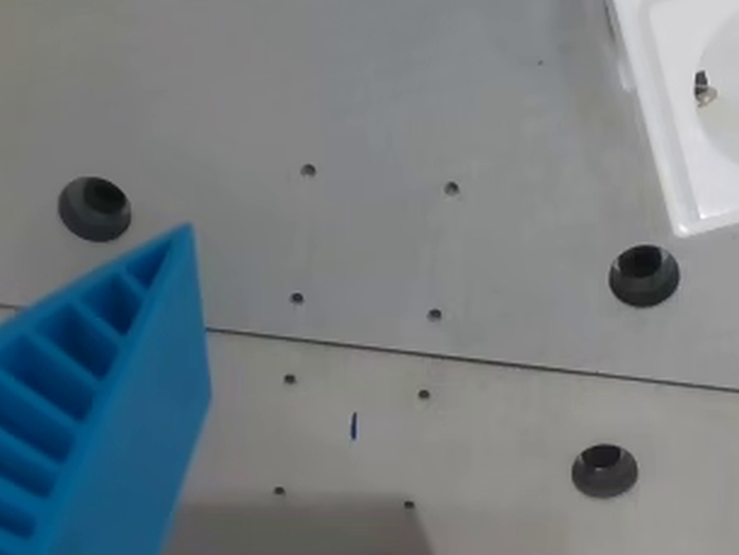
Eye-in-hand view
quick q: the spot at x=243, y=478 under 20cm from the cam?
No.
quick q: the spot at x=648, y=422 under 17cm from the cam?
No.
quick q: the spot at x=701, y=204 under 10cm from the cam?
No.
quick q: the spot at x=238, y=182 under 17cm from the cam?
No.
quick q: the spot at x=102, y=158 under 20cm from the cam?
No.
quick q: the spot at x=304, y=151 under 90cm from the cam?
Yes.
